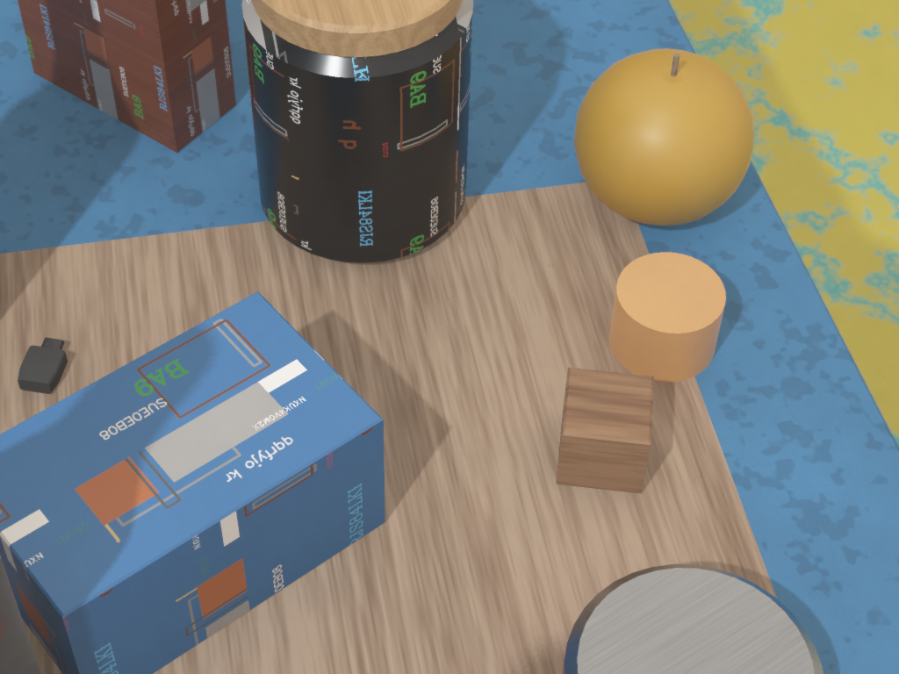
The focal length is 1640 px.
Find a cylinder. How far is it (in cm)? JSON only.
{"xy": [666, 316], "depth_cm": 63.6}
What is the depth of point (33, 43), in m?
0.749
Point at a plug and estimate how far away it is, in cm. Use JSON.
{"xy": [43, 367], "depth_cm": 64.2}
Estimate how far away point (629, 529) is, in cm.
60.8
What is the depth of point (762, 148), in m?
1.727
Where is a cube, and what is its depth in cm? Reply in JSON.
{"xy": [605, 430], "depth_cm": 59.7}
